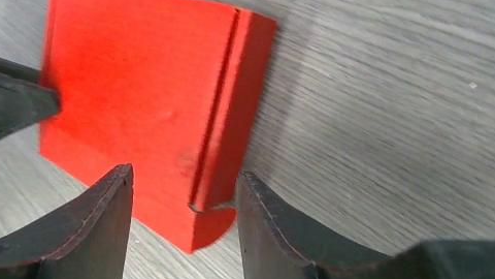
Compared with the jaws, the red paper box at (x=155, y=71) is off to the left.
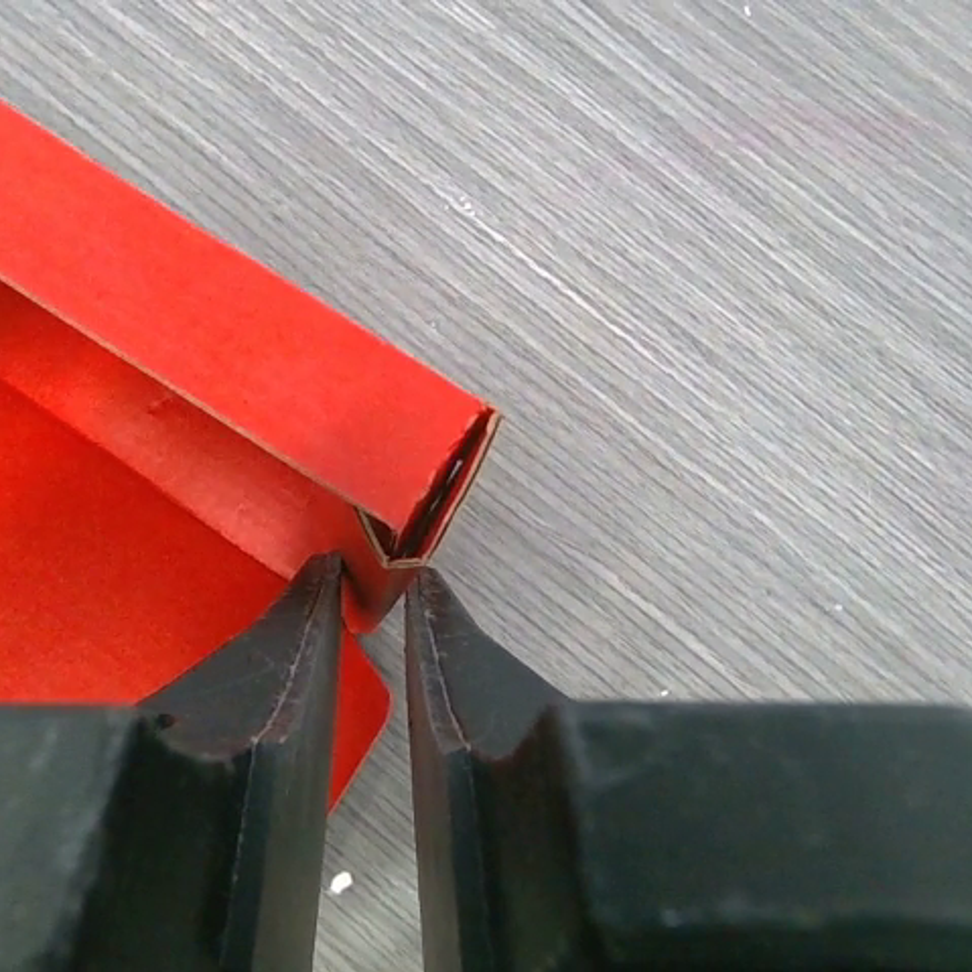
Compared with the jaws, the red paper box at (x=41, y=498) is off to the left.
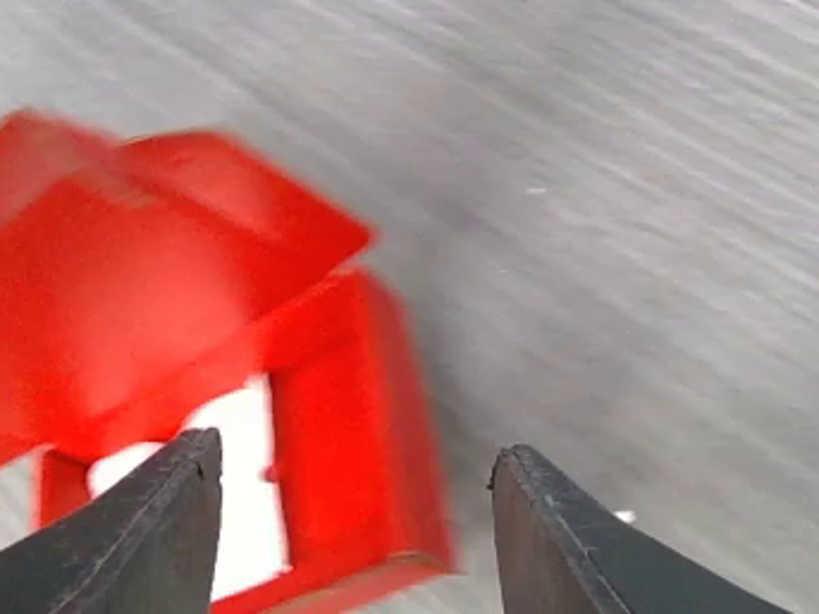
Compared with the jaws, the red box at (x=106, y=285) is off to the left.
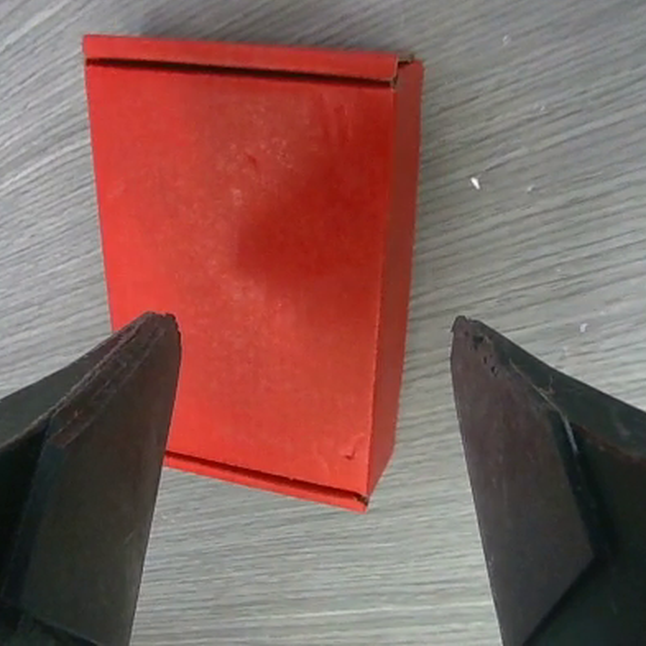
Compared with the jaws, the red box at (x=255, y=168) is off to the left.
